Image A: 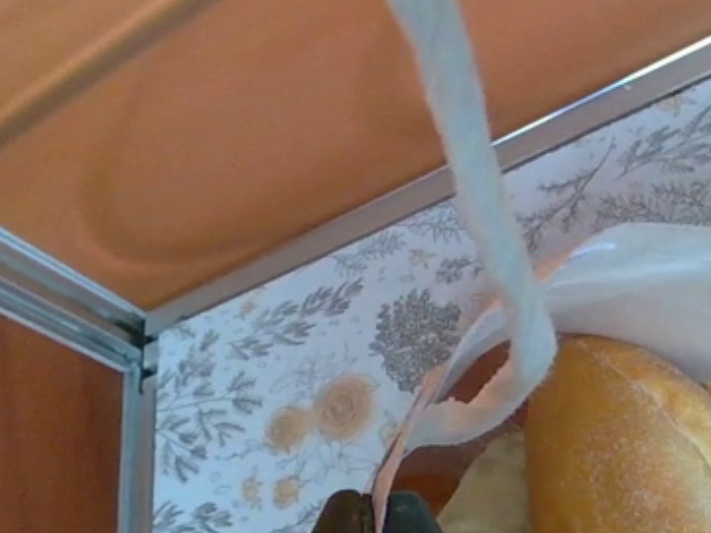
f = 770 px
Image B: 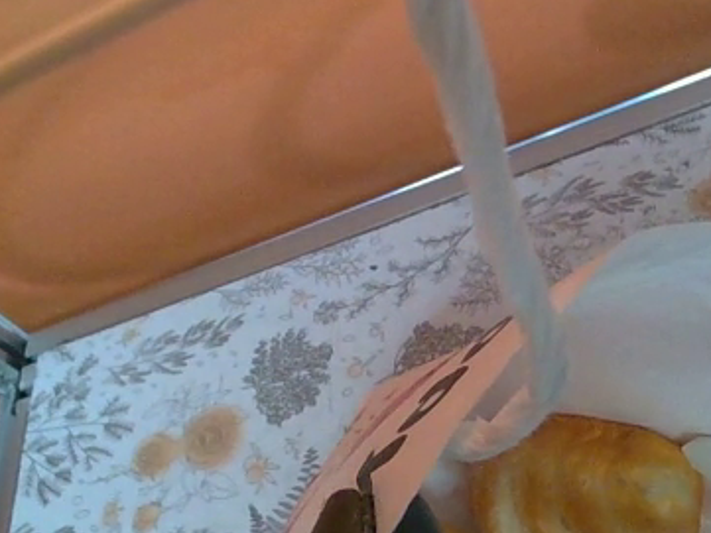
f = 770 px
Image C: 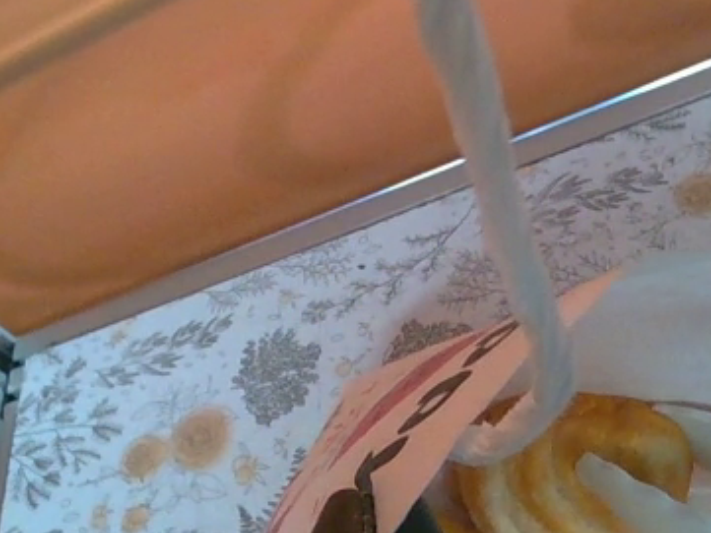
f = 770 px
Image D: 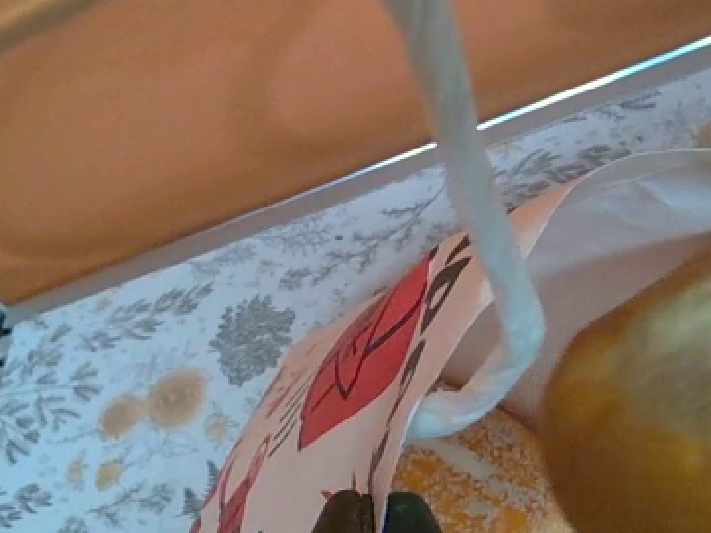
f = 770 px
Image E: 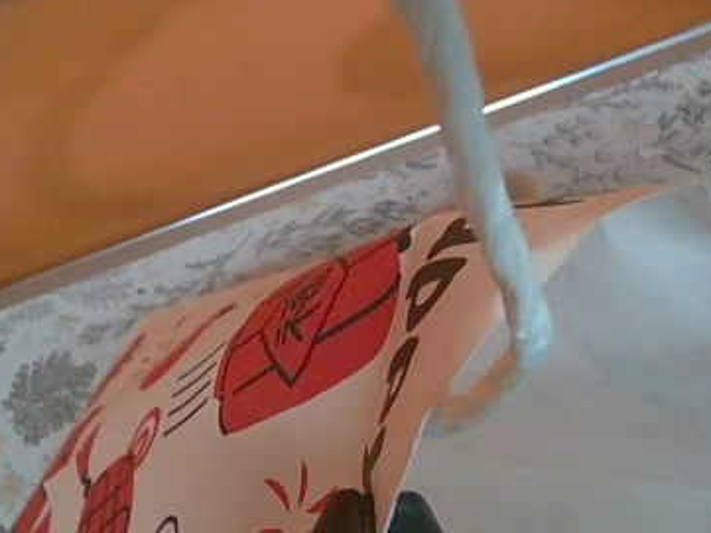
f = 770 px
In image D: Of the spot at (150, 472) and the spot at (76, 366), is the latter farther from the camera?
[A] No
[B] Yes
[B]

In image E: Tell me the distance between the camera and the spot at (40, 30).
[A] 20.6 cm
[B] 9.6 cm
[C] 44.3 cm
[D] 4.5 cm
[C]

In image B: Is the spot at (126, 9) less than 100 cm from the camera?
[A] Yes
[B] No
[A]

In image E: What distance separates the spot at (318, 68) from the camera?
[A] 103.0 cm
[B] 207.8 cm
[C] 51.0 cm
[C]

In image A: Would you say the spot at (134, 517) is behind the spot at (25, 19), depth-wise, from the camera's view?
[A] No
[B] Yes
[B]

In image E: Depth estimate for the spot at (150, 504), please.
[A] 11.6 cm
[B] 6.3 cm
[A]

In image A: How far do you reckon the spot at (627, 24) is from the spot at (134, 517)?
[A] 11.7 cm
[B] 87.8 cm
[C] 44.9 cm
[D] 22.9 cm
[C]

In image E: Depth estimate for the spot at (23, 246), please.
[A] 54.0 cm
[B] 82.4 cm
[A]

